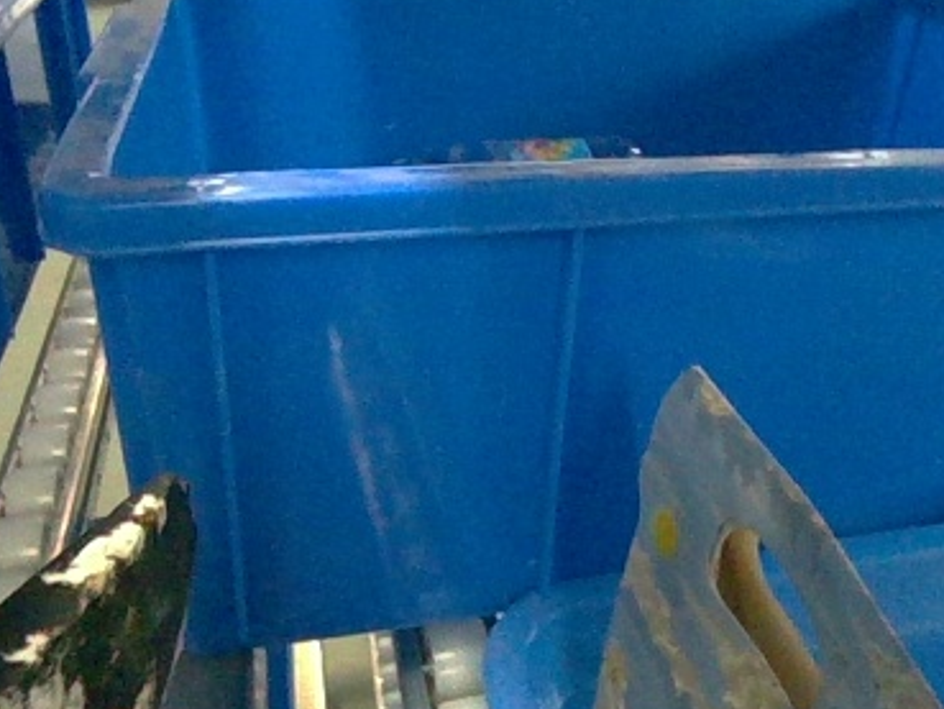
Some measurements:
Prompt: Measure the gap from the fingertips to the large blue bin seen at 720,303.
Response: Estimated at 0.217 meters.

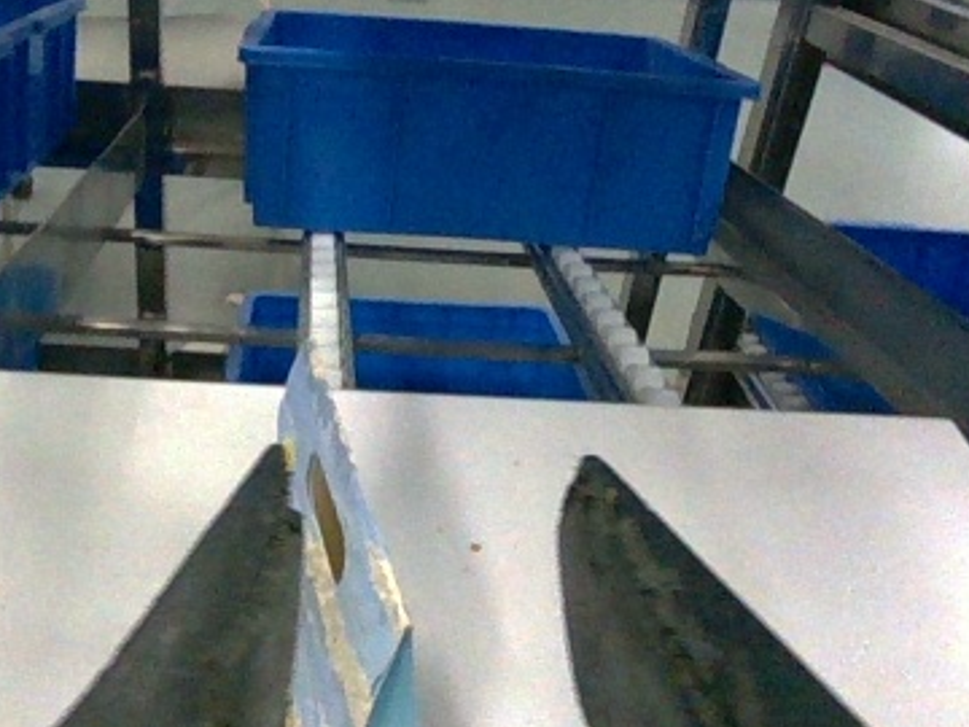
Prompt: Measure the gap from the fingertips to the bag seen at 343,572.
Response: Estimated at 0.226 meters.

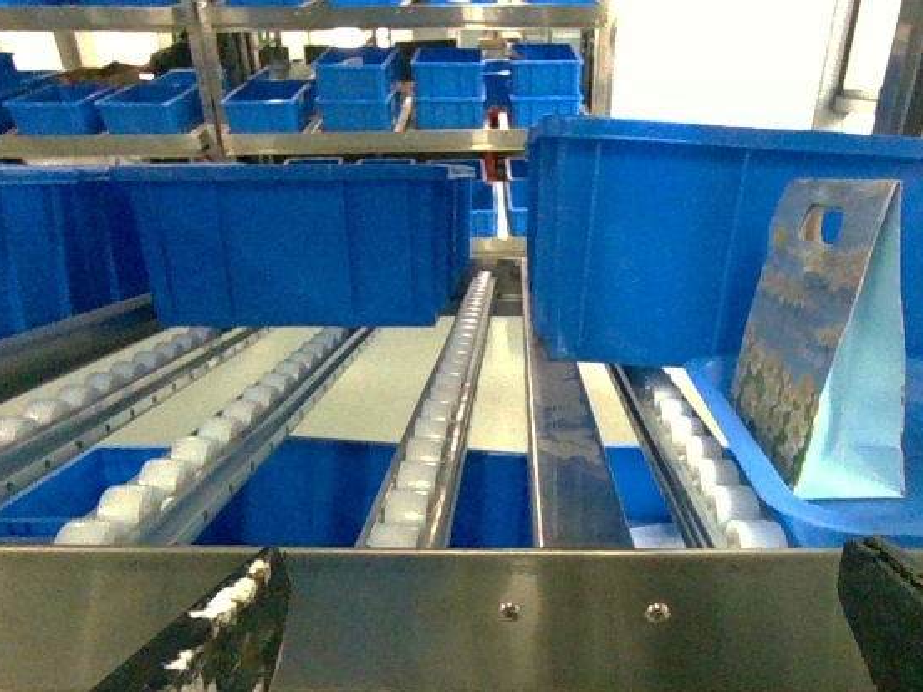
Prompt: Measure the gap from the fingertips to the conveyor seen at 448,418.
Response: Estimated at 0.374 meters.

